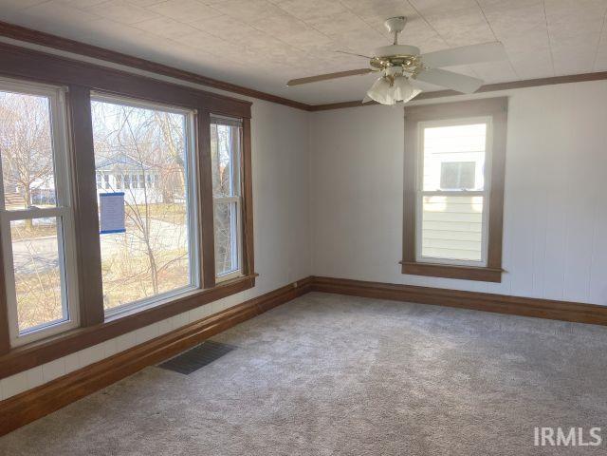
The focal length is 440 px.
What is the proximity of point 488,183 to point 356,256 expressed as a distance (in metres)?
1.76

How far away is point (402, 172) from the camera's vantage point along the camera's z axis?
16.6 feet

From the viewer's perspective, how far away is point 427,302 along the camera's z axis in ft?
16.6

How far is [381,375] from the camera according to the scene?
3250 mm

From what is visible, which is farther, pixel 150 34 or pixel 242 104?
pixel 242 104

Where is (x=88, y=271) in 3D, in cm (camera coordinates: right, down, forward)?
(-148, 30, 302)

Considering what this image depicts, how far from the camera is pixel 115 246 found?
130 inches

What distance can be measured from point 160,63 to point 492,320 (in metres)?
3.89

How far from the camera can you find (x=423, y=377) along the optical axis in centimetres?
321

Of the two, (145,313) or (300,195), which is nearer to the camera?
(145,313)

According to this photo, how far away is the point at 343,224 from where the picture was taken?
5539 millimetres

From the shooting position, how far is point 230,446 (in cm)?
242

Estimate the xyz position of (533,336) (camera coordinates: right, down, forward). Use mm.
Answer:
(2079, 982, 3963)

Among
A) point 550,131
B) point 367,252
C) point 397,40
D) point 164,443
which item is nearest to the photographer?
point 164,443

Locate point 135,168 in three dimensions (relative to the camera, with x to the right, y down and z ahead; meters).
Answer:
(-1.31, -0.46, 3.42)

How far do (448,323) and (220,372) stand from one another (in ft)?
7.65

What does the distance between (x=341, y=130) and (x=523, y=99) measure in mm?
2006

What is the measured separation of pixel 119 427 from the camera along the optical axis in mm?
2611

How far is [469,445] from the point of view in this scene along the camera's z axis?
239cm

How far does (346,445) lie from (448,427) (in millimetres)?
630

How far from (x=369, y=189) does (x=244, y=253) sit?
1.76m

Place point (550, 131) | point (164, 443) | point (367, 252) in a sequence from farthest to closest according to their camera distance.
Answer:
point (367, 252) → point (550, 131) → point (164, 443)

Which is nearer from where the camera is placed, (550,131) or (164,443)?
(164,443)
